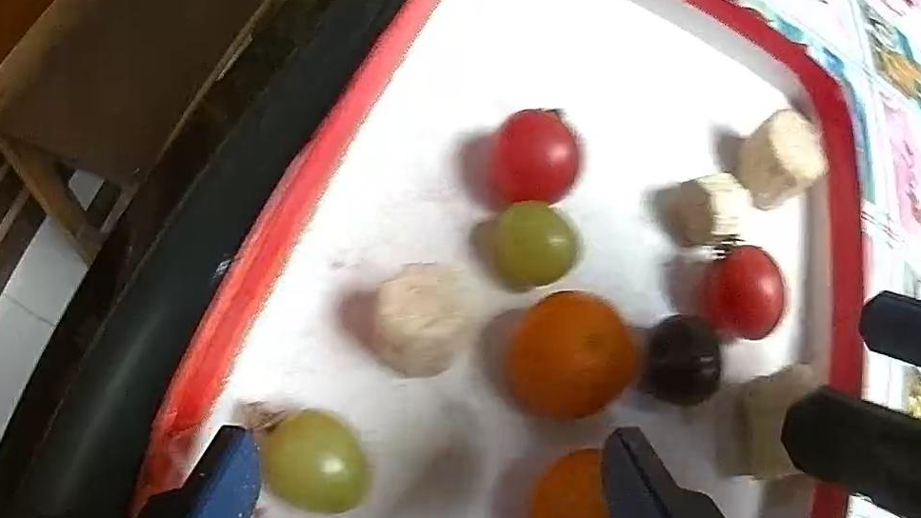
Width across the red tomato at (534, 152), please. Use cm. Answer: I'd say 3 cm.
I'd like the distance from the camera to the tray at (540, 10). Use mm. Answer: 236 mm, roughly.
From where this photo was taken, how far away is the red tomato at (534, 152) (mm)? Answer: Its depth is about 174 mm.
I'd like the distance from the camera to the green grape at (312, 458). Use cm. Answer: The depth is 14 cm.
